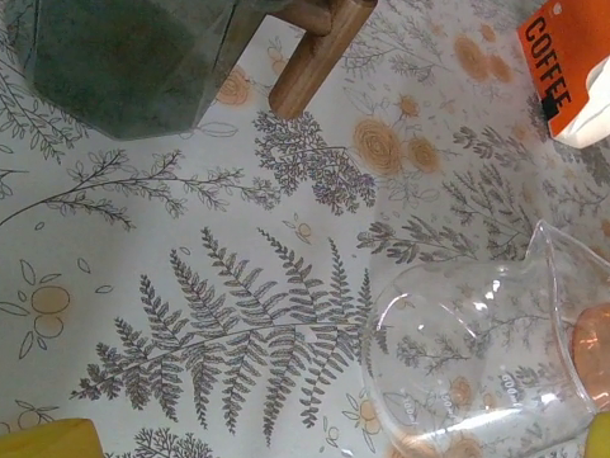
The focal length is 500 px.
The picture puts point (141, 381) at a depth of 19.7 centimetres.
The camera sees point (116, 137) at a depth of 22.7 centimetres.
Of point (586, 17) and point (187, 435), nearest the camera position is point (187, 435).
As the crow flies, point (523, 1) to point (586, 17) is 12.4 centimetres.
